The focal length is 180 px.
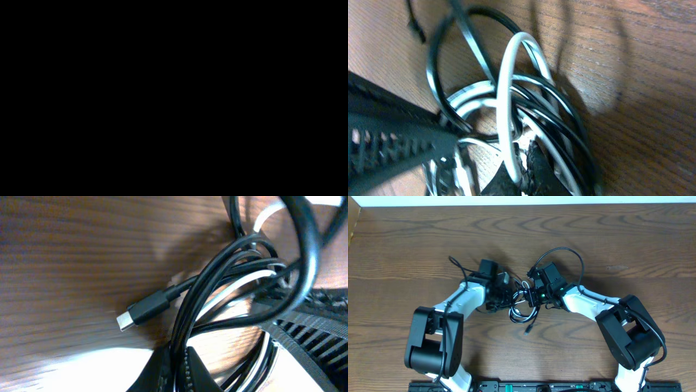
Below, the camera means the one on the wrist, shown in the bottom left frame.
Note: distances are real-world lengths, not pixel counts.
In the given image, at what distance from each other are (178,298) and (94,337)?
0.151 feet

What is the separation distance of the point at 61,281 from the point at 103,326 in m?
0.027

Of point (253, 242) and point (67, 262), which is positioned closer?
point (67, 262)

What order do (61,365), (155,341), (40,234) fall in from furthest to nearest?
(155,341) > (61,365) > (40,234)

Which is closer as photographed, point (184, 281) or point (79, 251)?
point (79, 251)

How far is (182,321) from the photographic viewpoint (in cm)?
9.2

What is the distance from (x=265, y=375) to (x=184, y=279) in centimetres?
13.7

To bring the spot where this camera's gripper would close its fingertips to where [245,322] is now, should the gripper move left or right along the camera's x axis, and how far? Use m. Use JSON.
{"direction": "right", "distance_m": 0.042}

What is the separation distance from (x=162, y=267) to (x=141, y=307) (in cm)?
2.2

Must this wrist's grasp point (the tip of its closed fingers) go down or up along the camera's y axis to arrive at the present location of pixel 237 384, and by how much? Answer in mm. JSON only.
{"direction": "down", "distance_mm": 42}

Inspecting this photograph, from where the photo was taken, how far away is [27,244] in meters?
0.060

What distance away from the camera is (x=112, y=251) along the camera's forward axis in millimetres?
74

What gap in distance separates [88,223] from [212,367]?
0.124m

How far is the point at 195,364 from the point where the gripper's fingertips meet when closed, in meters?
0.026

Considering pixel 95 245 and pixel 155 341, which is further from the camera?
pixel 155 341

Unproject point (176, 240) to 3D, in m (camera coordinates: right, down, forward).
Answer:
(0.001, -0.026, 0.085)

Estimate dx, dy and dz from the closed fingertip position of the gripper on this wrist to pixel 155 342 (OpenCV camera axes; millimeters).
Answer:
(-10, -6, 7)

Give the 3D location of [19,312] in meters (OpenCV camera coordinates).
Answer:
(-0.059, 0.007, 0.067)

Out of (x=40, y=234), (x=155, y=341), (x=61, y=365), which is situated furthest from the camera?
(x=155, y=341)

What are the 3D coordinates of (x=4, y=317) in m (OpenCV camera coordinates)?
(-0.063, 0.009, 0.065)

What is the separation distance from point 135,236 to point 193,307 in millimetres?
43

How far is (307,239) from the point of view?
2.12 inches

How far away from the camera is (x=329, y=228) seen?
0.456ft

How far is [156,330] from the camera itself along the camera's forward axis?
99 mm

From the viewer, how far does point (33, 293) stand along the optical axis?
6.6 centimetres

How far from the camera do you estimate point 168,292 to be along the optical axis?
0.293ft

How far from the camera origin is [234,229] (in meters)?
0.097
